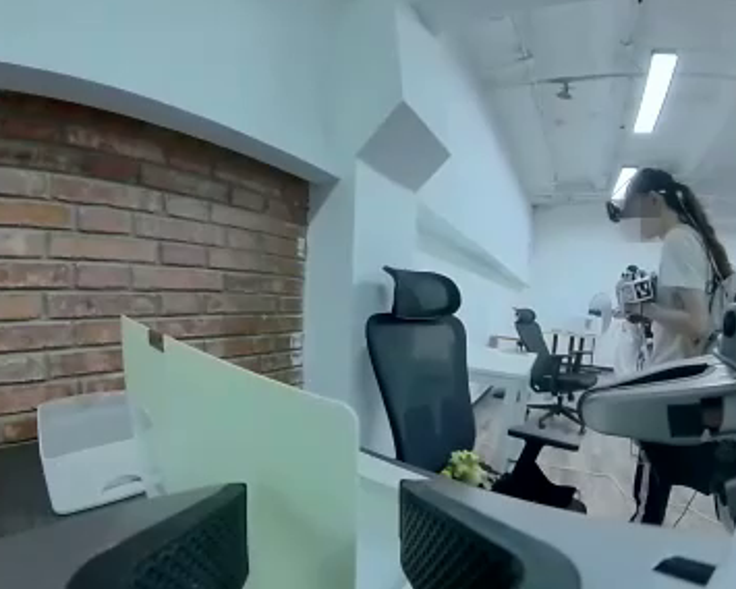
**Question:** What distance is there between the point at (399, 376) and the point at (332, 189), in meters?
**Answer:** About 0.619 meters

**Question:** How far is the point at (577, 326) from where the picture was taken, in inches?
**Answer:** About 170.8 inches

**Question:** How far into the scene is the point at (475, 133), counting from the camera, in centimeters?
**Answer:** About 250.0 centimeters

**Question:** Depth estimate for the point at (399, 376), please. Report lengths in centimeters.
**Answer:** About 87.4 centimeters

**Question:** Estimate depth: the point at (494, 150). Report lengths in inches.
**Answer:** About 119.7 inches

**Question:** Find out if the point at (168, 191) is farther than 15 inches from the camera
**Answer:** Yes

